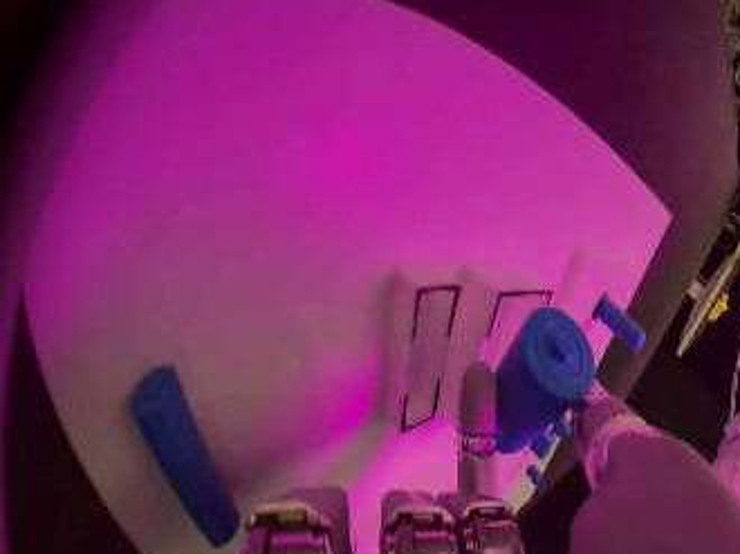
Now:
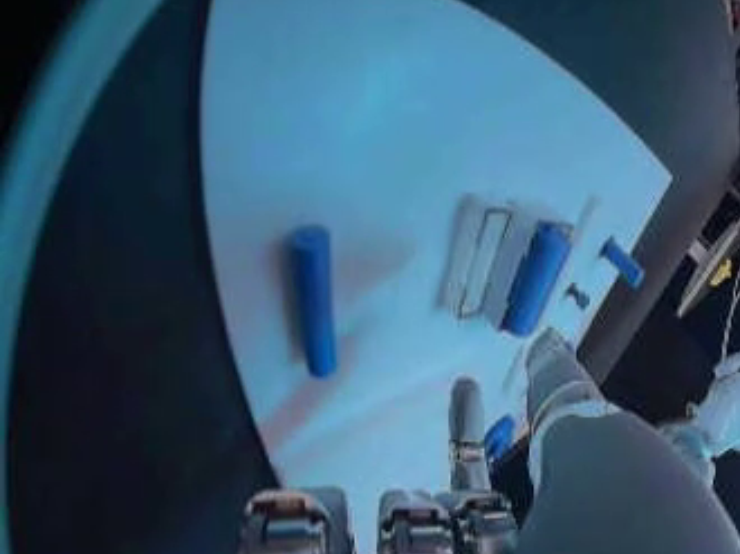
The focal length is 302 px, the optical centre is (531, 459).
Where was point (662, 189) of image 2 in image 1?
[661, 231]
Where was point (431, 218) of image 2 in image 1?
[342, 313]
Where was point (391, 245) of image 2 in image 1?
[289, 360]
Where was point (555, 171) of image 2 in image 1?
[523, 221]
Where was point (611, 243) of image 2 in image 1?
[604, 300]
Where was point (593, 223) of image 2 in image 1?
[580, 280]
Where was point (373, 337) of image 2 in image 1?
[293, 470]
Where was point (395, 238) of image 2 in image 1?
[293, 351]
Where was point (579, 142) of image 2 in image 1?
[555, 180]
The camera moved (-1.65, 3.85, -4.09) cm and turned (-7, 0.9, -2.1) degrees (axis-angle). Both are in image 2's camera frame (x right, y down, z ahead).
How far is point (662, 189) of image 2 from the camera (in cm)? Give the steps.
Same point in image 1: (661, 231)
Lens distortion: too large to triangulate
Depth by eye ≈ 27.4 cm
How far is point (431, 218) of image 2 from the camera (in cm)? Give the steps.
Same point in image 1: (342, 313)
Lens distortion: too large to triangulate
Depth by eye ≈ 12.0 cm
